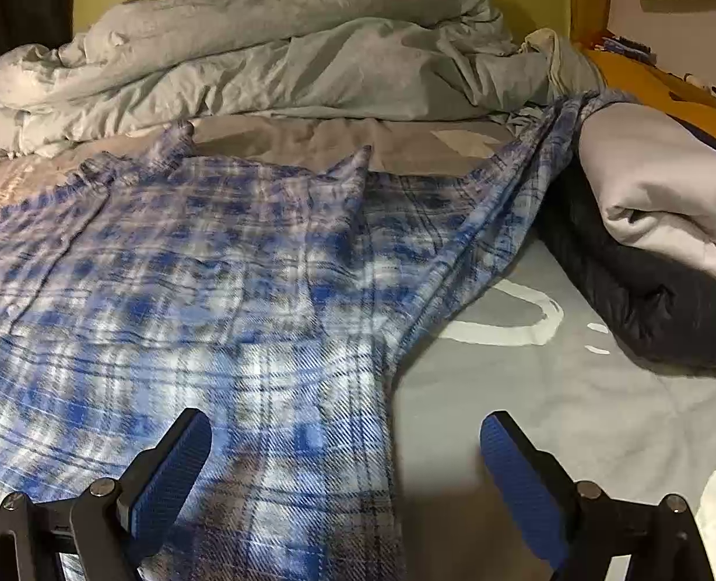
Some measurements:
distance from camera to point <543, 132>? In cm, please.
26.2
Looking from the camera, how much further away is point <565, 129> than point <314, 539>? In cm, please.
14.1
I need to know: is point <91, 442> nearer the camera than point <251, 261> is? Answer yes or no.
Yes.
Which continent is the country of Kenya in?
Kenya is in Africa.
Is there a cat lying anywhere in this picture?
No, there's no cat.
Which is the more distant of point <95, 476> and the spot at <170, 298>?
spot at <170, 298>
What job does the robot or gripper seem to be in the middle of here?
Folding or handling laundry
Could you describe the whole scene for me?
A blue and white plaid garment is spread out on a bed with a grey sheet that has white markings. A rumpled pale comforter lies behind it, and a bundle of black and light-coloured fabric sits on the right. The two blue-padded fingers of a gripper reach in from the bottom edge.
